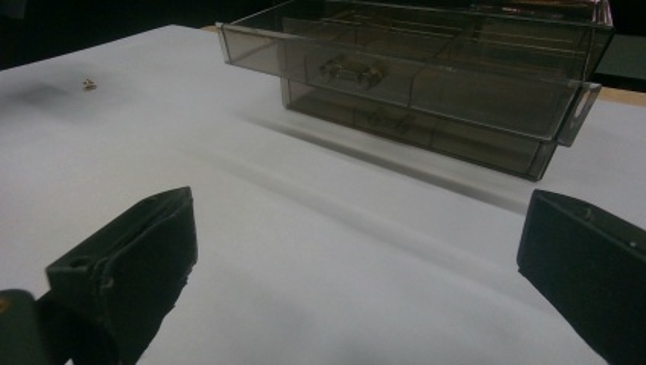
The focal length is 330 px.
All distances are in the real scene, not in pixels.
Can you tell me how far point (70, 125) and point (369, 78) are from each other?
1.013ft

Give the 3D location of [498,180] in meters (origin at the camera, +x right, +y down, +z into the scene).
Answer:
(0.130, -0.001, 0.243)

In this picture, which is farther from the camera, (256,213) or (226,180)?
(226,180)

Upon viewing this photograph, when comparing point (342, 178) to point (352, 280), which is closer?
point (352, 280)

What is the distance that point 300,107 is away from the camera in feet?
1.068

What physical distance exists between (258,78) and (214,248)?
0.266 metres

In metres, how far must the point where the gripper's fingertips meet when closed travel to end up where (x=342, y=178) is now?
0.137

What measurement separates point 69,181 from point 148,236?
253 mm

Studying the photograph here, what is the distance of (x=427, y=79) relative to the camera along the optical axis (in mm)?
186

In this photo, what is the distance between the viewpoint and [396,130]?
0.279 metres

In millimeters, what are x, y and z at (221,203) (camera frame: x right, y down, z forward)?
(-71, 15, 233)

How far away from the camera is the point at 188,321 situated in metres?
0.165

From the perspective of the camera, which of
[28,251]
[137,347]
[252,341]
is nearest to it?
[137,347]

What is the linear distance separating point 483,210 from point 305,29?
0.205 m

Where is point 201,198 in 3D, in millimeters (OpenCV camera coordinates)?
(-87, 12, 238)

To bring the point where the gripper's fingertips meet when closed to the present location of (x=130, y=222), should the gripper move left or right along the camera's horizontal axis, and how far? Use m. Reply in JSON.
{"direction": "left", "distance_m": 0.048}

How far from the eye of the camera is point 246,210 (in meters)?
0.227

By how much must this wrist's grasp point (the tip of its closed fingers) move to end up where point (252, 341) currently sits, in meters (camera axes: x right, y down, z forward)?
(-0.042, 0.069, 0.044)

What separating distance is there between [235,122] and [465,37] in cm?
22.8

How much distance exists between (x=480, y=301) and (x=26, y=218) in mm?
294

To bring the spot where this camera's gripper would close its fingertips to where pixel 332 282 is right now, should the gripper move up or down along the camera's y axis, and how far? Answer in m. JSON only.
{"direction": "down", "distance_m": 0.048}

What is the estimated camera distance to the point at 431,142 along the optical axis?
268mm

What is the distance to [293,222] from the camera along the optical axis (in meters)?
0.216

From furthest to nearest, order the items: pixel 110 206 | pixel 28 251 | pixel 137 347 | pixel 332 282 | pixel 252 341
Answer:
pixel 110 206 > pixel 28 251 > pixel 332 282 > pixel 252 341 > pixel 137 347

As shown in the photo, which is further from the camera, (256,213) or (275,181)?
(275,181)

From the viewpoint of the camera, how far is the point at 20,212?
9.16 inches

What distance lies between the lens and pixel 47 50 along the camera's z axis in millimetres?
561
